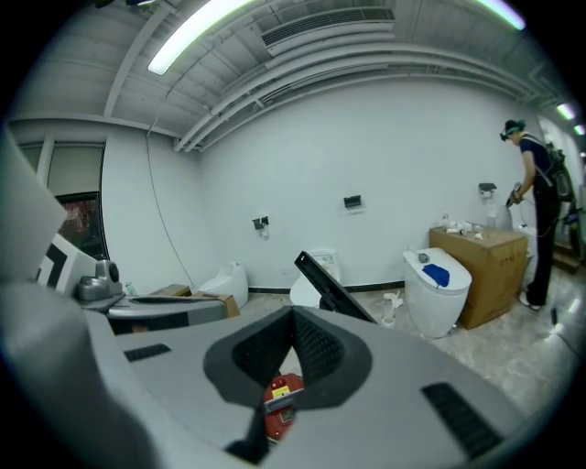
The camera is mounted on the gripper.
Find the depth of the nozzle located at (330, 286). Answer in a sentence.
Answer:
The depth is 0.31 meters.
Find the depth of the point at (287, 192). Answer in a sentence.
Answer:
The depth is 1.57 meters.
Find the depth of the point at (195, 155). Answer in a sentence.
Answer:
The depth is 1.92 meters.
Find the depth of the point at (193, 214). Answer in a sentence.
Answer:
The depth is 1.88 meters.
